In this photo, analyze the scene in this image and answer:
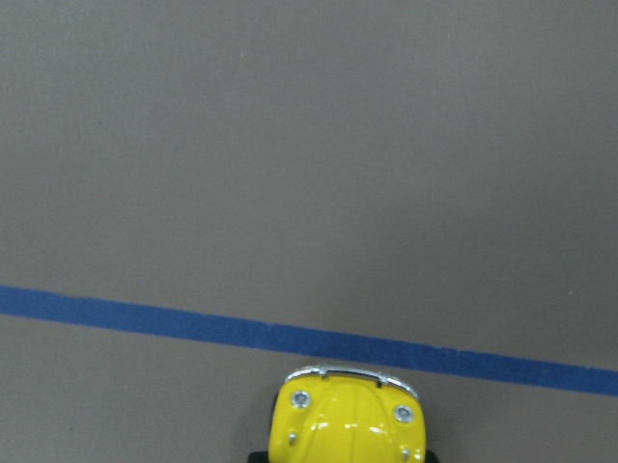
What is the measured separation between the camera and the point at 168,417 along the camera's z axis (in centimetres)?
16.1

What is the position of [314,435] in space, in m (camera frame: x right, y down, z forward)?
(0.001, 0.058, 0.127)

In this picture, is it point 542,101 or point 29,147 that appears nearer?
point 29,147

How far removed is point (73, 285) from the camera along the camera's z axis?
16.1cm

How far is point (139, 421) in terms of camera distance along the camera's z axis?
0.16 m

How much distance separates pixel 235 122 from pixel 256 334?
8.0cm

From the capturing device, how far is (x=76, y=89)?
6.46 inches

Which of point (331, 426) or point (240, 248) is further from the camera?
point (240, 248)

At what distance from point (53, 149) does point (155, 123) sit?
3.7 cm

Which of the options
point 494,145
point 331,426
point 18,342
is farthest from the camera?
point 494,145

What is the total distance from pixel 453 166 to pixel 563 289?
67mm

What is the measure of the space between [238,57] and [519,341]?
155 millimetres

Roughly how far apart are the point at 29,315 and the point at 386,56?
0.16 meters

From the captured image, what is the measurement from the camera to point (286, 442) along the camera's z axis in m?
0.13

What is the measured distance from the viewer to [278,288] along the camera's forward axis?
0.551 feet

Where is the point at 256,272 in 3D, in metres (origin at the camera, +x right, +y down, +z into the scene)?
(-0.020, 0.015, 0.167)

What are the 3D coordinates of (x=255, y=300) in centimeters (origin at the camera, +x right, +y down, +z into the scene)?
(-2.0, 2.5, 16.7)

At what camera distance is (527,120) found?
0.18 m

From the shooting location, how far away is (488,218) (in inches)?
7.00

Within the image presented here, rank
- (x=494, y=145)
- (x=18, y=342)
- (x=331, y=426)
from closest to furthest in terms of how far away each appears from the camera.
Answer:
(x=331, y=426), (x=18, y=342), (x=494, y=145)

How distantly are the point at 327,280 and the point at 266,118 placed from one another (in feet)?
0.22

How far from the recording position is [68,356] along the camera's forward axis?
0.522ft
